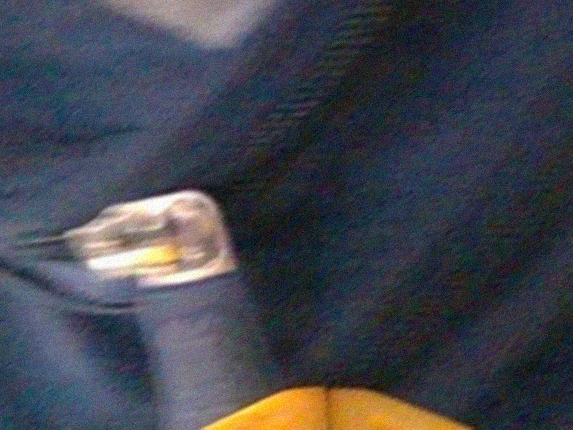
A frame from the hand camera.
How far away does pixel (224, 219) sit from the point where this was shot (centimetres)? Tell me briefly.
Somewhere near 10.6 centimeters.

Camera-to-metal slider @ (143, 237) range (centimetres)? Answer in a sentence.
It's about 9.7 centimeters away.

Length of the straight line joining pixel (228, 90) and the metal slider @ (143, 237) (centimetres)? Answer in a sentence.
I'd say 1.9 centimeters.

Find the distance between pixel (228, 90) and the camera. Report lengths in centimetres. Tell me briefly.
Close to 9.9 centimeters.

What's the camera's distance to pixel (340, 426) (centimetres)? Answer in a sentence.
It's about 8.4 centimeters away.

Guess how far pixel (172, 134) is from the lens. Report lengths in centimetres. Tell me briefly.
Estimated at 9.9 centimeters.

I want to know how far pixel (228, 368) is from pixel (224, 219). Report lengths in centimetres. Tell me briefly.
1.9 centimeters

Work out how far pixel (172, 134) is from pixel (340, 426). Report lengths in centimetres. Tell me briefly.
Around 3.7 centimeters, point to point.

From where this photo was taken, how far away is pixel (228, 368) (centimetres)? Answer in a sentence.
That's 9.7 centimeters.

